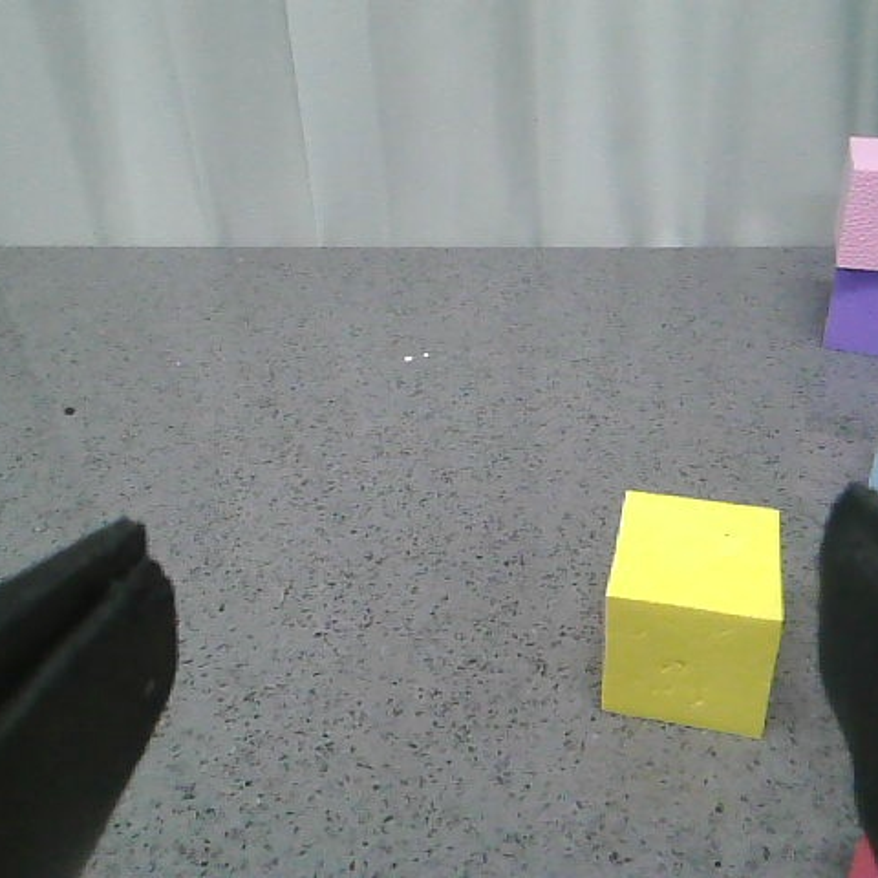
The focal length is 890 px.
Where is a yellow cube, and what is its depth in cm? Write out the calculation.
Pixel: (694, 586)
Endpoints: (678, 722), (709, 501)
Apparent size = √((709 - 678)² + (722 - 501)²) = 223 px
Actual size ≈ 8.3 cm
Distance = focal length · actual size / apparent size = 890 · 8.3 / 223 = 33.1 cm
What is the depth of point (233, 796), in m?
0.320
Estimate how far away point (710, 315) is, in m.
0.616
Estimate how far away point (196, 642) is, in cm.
38.1
